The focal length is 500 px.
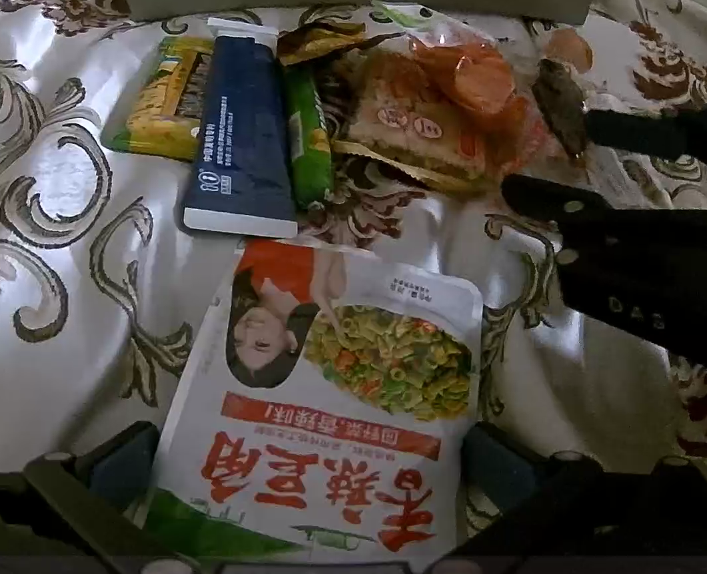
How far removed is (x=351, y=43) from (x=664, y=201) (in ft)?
0.611

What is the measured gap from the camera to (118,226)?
0.167 meters

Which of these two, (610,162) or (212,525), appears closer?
(212,525)

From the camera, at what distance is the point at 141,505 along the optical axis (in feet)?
0.382

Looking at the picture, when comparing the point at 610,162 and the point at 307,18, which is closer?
the point at 610,162

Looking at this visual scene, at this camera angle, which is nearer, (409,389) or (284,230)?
(409,389)

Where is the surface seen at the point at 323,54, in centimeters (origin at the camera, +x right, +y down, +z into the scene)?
(-1.5, -13.1, 25.7)

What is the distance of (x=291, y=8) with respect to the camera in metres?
0.306

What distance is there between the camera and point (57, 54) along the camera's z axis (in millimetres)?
244

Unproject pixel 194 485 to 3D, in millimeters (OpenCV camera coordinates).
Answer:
(-43, 54, 122)

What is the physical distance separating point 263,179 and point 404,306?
0.260 ft

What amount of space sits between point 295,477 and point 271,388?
2.9cm

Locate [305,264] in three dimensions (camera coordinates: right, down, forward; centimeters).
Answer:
(-1.7, -0.8, 17.8)

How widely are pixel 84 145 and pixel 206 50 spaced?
0.103 meters

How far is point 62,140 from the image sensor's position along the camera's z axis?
18.2cm

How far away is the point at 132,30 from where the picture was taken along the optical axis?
10.58 inches

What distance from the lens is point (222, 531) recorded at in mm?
116

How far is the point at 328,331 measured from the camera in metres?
0.160

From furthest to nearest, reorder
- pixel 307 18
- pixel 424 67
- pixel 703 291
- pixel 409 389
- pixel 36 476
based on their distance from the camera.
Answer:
pixel 307 18 > pixel 424 67 > pixel 409 389 > pixel 703 291 > pixel 36 476

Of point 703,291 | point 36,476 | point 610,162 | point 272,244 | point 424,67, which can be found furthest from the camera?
point 424,67

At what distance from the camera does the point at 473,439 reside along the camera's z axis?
134 millimetres

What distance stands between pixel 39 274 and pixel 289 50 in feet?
0.597
